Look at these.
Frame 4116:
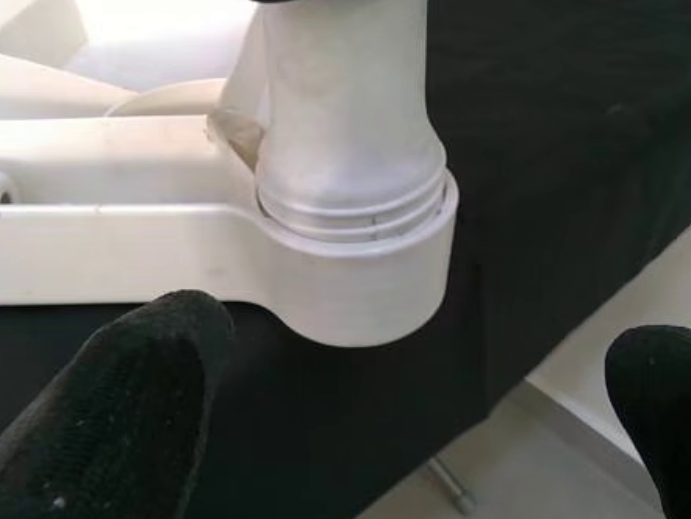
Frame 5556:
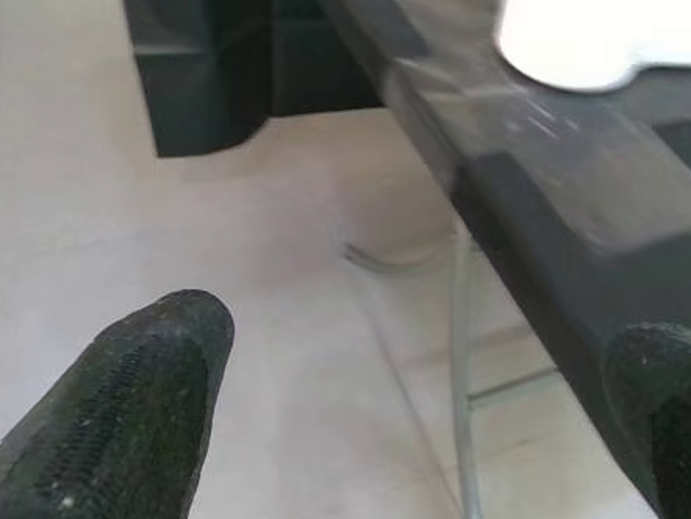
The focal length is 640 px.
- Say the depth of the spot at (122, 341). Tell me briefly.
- About 8.0cm from the camera.
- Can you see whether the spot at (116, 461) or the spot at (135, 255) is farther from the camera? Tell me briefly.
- The spot at (135, 255) is deeper.
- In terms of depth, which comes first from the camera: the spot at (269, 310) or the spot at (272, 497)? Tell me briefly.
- The spot at (272, 497) sits closer.
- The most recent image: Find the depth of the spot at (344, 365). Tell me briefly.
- That's 86.7cm.
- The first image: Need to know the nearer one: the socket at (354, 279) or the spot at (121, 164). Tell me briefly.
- That would be the socket at (354, 279).
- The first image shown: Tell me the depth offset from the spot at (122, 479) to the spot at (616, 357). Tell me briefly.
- 3.2cm.
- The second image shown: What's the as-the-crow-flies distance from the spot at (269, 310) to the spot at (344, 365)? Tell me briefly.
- I'd say 13.1cm.
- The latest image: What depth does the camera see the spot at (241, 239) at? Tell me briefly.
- 97.1cm from the camera.
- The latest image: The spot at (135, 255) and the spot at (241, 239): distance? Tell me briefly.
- Just about 15.2cm.
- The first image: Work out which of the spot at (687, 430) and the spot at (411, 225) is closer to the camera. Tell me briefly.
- The spot at (687, 430) is closer to the camera.
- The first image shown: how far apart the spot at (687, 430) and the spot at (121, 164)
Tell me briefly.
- It comes to 20.0cm.
